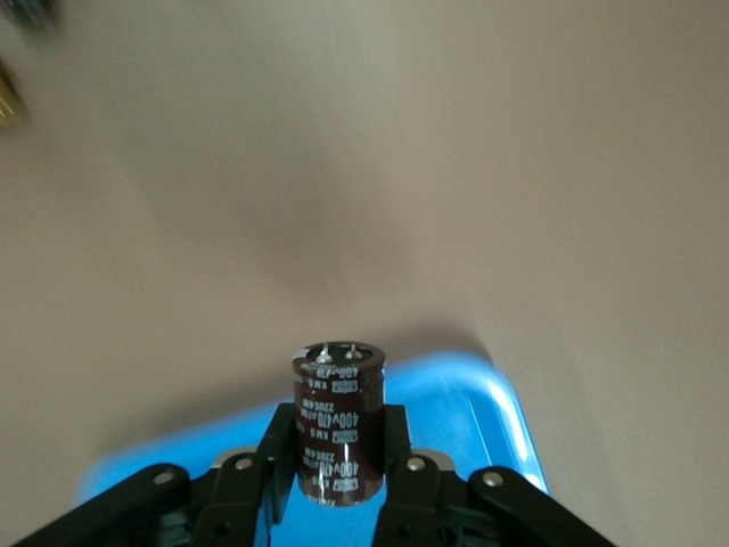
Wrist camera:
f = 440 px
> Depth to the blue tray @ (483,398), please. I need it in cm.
Roughly 23.9 centimetres
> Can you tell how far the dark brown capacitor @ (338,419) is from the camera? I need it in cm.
Roughly 13.3 centimetres
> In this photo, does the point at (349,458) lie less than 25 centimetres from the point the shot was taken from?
Yes
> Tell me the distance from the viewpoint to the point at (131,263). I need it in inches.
Roughly 10.6 inches
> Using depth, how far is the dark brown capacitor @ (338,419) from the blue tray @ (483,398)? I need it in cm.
Roughly 13.0 centimetres
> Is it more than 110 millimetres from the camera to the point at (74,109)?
Yes
